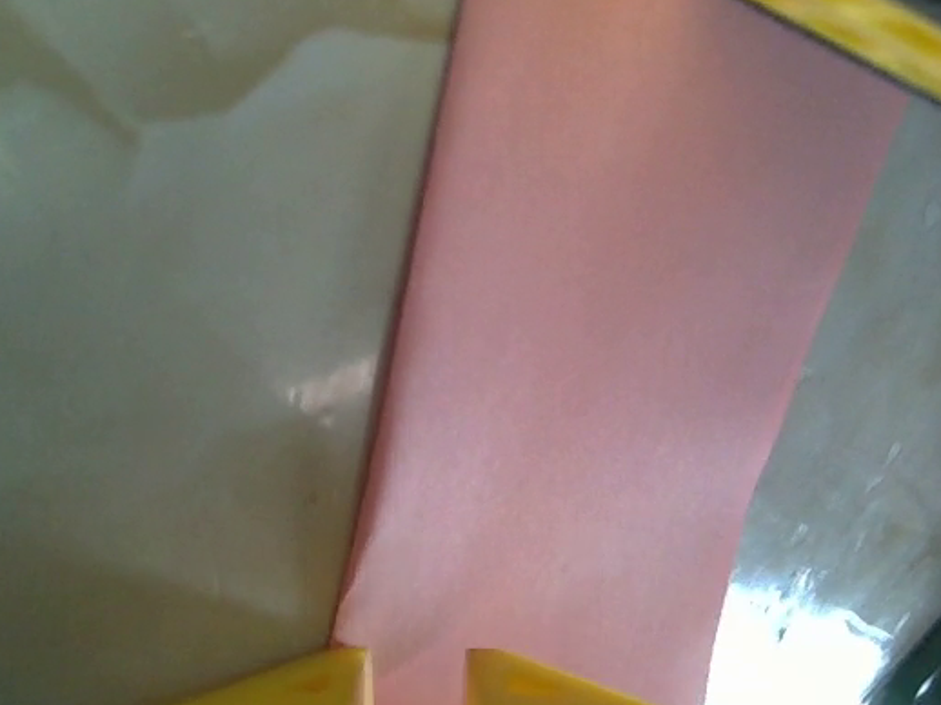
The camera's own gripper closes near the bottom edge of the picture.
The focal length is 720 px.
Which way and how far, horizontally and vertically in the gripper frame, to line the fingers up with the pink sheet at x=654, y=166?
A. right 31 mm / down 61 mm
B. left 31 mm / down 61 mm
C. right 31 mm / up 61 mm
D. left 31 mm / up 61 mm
C
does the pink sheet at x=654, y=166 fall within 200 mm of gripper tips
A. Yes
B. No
A
